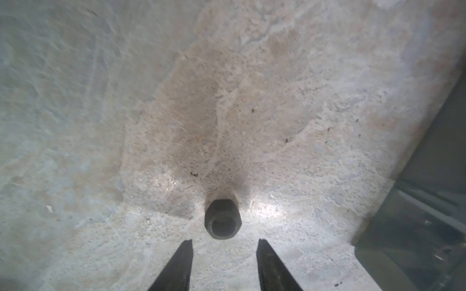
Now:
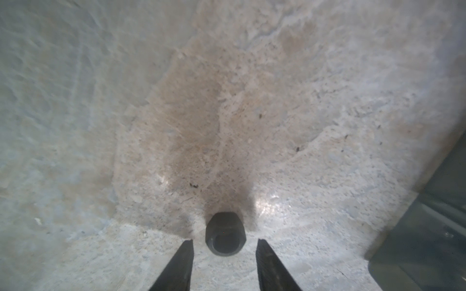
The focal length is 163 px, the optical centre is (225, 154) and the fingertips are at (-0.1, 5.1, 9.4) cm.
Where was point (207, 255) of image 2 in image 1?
[206, 241]
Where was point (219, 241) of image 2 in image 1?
[216, 226]
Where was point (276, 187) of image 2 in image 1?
[268, 176]
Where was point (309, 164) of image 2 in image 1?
[297, 154]
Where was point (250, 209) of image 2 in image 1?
[245, 197]
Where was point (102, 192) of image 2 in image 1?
[110, 180]
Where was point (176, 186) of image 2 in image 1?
[178, 174]
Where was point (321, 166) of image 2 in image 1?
[308, 156]
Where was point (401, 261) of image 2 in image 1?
[384, 246]
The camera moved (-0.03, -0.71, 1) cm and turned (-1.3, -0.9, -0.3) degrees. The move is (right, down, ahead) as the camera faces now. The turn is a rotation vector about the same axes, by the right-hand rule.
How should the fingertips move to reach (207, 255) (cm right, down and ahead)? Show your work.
In image 1: (206, 241)
Lens distortion: small
Corrected for the turn = (206, 241) rotated by (1.3, 0.9, 0.3) degrees = (208, 236)
Parallax in y = 236 − 255 = -19 px
Pixels from centre = 236 − 154 = 82 px
Depth = (focal length × move down − pixels from centre × move ahead) / parallax = (163 × (-0.71) − 82 × 1) / (-19) = (-115.73 − 82) / (-19) = -197.73 / (-19) = 10.4 cm
Right of the camera ≈ -1.1 cm
Down from the camera ≈ 6.0 cm
Offset = (right, down, depth) − fingertips = (-1.1, 6.0, 10.4) − (-0.1, 5.1, 9.4) = (-1.0, 0.9, 1.0) cm
If I closed now, would that point be between the fingertips? maybe
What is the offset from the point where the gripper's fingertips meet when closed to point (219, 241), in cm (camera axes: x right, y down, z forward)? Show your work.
In image 1: (216, 226)
Lens distortion: small
Corrected for the turn = (216, 226) rotated by (1.3, 0.9, 0.3) degrees = (218, 222)
Parallax in y = 222 − 241 = -19 px
Pixels from centre = 222 − 154 = 68 px
Depth = (focal length × move down − pixels from centre × move ahead) / parallax = (163 × (-0.71) − 68 × 1) / (-19) = (-115.73 − 68) / (-19) = -183.73 / (-19) = 9.7 cm
Right of the camera ≈ -0.4 cm
Down from the camera ≈ 4.8 cm
Offset = (right, down, depth) − fingertips = (-0.4, 4.8, 9.7) − (-0.1, 5.1, 9.4) = (-0.3, -0.3, 0.3) cm
If I closed now, would that point be between the fingertips? yes
